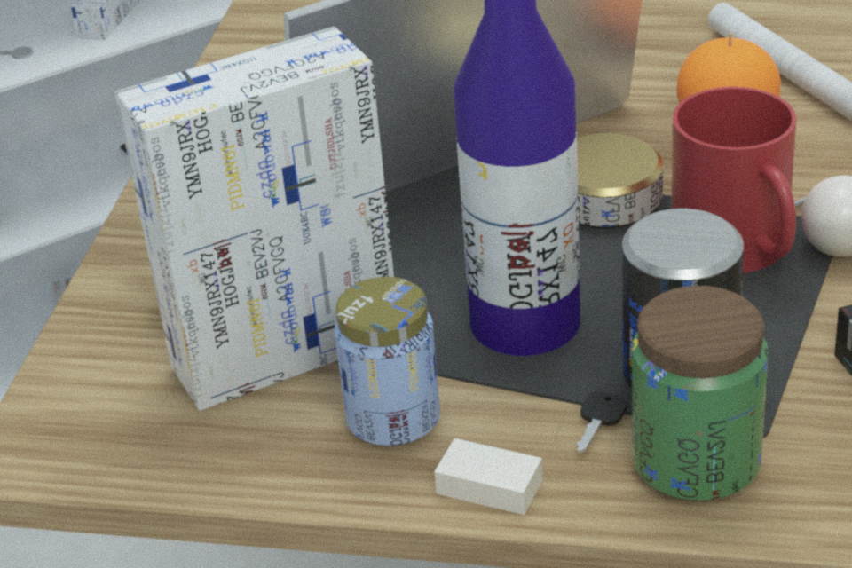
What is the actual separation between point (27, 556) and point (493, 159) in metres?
1.251

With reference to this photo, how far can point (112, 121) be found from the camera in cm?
249.1

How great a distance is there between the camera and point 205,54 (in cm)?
153.6

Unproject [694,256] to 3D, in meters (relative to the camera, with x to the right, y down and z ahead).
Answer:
(0.163, -0.016, 1.045)

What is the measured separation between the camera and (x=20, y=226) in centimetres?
228.4

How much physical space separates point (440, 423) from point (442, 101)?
0.964 ft

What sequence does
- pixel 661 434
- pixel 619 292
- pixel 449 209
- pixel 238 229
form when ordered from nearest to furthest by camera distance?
pixel 661 434
pixel 238 229
pixel 619 292
pixel 449 209

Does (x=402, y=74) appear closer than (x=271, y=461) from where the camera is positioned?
No

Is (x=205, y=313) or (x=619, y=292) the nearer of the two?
(x=205, y=313)

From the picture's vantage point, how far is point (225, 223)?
41.92 inches

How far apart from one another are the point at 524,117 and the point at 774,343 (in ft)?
0.800

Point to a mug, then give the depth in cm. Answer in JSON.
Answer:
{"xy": [738, 172], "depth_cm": 116.3}

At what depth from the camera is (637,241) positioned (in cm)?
106.2

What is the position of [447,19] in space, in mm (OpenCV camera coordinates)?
(16, -191, 1242)

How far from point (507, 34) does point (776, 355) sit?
0.942ft

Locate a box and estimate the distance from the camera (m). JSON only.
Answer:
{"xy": [258, 207], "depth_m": 1.070}

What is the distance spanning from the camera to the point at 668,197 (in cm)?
129.5

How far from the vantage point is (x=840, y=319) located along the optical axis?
3.650 feet

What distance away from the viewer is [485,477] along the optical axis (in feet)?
3.410
